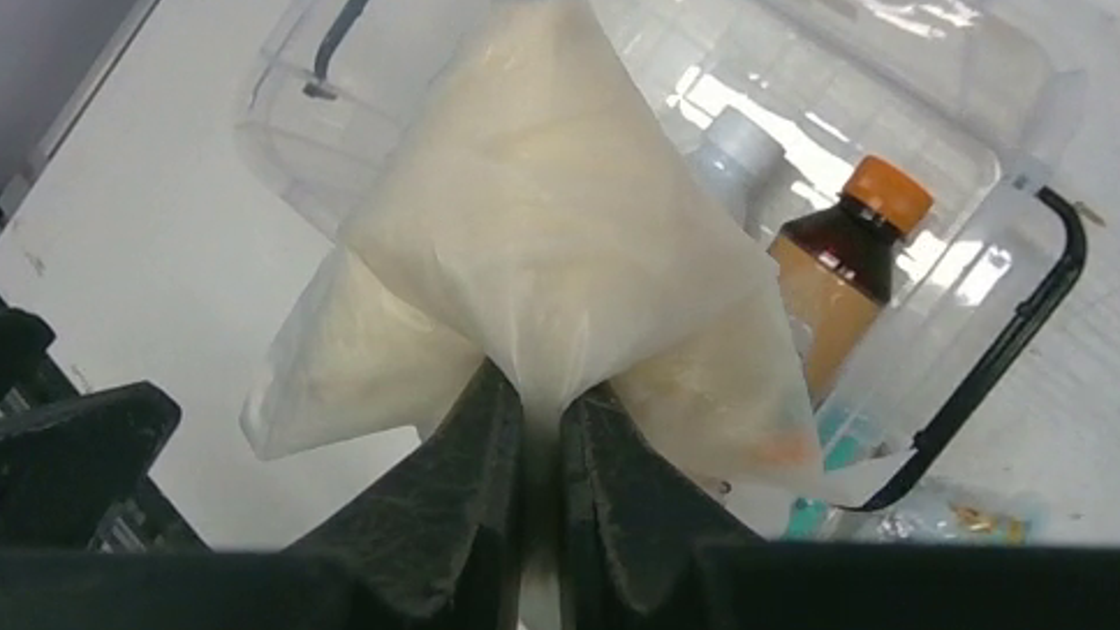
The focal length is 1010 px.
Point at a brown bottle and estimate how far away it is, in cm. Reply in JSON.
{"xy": [836, 246], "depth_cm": 33.7}
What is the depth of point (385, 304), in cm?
14.5
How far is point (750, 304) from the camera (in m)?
0.14
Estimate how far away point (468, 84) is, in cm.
13.9
